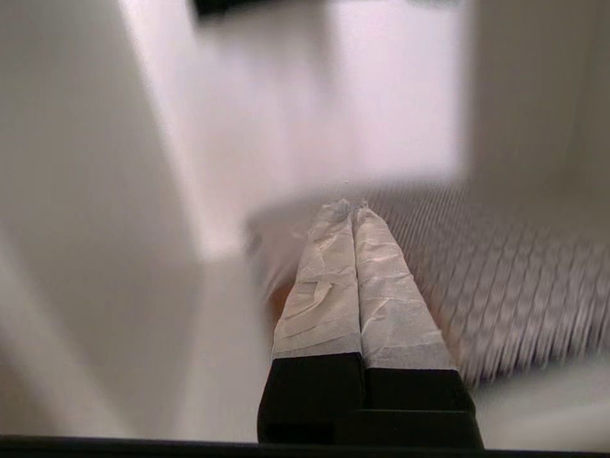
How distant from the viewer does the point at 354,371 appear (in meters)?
0.083

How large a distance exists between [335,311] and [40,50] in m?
0.264

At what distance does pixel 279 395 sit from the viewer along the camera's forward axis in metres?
0.077

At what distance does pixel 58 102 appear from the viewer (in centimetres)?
26.6

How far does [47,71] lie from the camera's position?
25.9 centimetres

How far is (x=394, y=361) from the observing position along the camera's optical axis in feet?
0.278

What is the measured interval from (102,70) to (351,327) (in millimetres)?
328

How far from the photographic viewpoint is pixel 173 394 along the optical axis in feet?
1.245

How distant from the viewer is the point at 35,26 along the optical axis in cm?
25.3

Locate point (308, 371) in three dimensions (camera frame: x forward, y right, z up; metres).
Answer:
(0.083, 0.001, -0.029)

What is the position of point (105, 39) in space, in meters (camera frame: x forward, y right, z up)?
(0.342, -0.164, 0.155)

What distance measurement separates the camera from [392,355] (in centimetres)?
8.6

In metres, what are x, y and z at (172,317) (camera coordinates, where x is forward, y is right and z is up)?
(0.414, -0.133, -0.089)

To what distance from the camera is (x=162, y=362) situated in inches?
14.68
